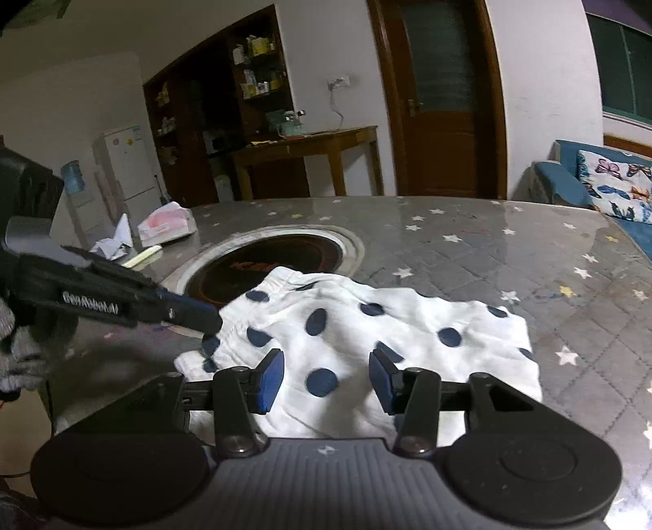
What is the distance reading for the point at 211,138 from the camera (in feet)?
11.344

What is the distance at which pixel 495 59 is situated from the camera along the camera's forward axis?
1329 millimetres

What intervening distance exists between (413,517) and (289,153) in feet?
5.879

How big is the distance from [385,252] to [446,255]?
0.269ft

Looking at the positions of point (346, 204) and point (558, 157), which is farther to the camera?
point (558, 157)

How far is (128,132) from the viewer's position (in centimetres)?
254.0

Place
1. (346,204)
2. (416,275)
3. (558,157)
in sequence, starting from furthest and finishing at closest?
(558,157) → (346,204) → (416,275)

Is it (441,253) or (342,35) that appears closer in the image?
(441,253)

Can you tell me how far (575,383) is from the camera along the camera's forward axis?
0.158m

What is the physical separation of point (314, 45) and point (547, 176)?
6.318ft

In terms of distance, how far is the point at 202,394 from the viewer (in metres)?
0.082

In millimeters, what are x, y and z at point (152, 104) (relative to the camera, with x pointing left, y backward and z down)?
(2263, -2993, -2334)

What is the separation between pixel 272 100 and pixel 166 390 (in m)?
2.939

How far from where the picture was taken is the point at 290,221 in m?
0.575

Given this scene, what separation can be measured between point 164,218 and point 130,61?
405.2 centimetres

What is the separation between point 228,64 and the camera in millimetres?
2478

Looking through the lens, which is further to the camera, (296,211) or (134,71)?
(134,71)

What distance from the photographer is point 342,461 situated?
51mm

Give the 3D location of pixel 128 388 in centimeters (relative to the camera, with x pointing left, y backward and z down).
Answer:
(19.1, -23.7, 10.4)

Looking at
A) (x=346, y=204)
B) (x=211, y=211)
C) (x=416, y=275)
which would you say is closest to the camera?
(x=416, y=275)

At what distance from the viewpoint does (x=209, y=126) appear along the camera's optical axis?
10.837ft

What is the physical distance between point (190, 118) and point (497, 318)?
3844mm

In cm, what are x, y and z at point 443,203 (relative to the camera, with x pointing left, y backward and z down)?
(-22.8, -53.3, -14.9)
